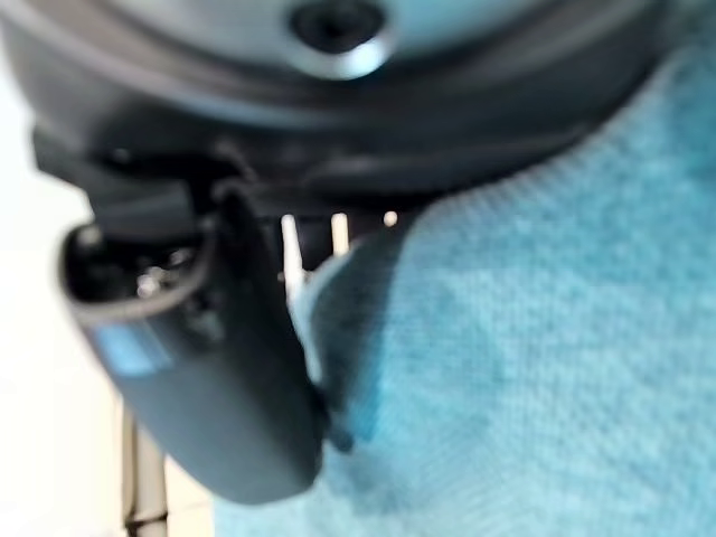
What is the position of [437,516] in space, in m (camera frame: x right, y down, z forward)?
(0.021, 0.060, 0.086)

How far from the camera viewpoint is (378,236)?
0.08 meters

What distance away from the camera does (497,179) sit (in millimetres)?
63

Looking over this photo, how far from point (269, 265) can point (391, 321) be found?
3.2 centimetres

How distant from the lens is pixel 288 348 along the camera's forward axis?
0.256 feet

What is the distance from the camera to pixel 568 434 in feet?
0.21

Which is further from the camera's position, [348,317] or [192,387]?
[348,317]

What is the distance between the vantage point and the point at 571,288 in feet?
0.21

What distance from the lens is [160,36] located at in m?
0.04

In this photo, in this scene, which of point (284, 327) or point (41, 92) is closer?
point (41, 92)

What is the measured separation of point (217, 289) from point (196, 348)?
0.01 metres

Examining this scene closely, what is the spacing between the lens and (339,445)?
0.309ft

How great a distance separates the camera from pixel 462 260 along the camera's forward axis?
0.07 meters

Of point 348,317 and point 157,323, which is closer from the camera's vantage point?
point 157,323

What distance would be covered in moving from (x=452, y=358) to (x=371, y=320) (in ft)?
0.07

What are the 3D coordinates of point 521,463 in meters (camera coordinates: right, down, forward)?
(0.035, 0.039, 0.071)

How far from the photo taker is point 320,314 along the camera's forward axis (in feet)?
0.31

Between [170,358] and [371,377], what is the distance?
0.155 feet

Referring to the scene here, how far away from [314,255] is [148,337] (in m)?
0.09

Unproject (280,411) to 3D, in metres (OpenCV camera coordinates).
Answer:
(-0.018, 0.030, 0.078)
